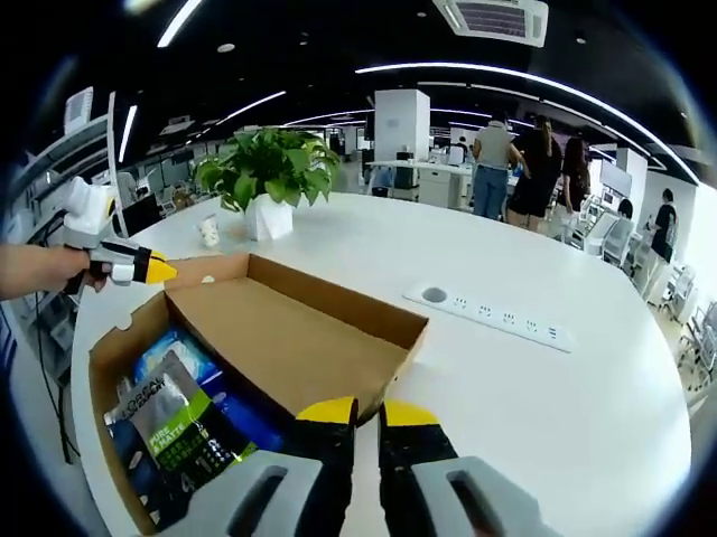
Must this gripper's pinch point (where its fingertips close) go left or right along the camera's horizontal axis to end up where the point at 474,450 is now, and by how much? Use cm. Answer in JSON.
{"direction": "right", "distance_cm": 9.0}

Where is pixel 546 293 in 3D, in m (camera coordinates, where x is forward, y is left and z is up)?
(0.375, -0.361, -0.011)

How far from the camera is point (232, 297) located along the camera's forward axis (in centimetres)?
27.5

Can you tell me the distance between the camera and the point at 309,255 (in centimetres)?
49.7

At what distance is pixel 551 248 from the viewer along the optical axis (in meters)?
0.578

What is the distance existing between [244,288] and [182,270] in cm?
10.0

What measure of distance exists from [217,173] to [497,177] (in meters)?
2.530

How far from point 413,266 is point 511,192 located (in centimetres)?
235.9

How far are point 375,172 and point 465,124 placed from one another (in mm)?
3747

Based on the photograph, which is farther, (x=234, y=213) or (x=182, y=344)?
(x=234, y=213)

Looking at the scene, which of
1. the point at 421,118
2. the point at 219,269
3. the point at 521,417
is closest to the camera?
the point at 521,417

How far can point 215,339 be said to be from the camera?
0.187m

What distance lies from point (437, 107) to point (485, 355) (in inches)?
264.79

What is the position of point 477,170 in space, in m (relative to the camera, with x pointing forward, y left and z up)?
(2.126, -1.210, 1.273)

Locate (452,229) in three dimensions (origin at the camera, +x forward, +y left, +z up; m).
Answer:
(0.640, -0.249, 0.169)

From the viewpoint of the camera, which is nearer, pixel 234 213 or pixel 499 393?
pixel 499 393

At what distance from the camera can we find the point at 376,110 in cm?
425.2

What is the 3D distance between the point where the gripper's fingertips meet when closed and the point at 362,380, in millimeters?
55

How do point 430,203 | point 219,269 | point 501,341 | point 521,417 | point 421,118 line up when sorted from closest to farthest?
1. point 521,417
2. point 501,341
3. point 219,269
4. point 430,203
5. point 421,118

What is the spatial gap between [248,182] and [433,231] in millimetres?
483

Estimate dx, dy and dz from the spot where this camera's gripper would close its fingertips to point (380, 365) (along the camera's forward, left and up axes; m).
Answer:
(0.076, -0.002, -0.014)

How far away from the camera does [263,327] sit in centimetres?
22.2

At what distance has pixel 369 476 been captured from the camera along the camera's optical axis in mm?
155

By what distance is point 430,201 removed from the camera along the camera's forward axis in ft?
9.461

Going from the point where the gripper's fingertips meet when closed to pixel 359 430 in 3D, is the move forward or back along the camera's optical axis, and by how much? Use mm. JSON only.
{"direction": "forward", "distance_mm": 66}

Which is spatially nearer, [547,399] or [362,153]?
[547,399]

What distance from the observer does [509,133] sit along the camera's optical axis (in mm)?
1686
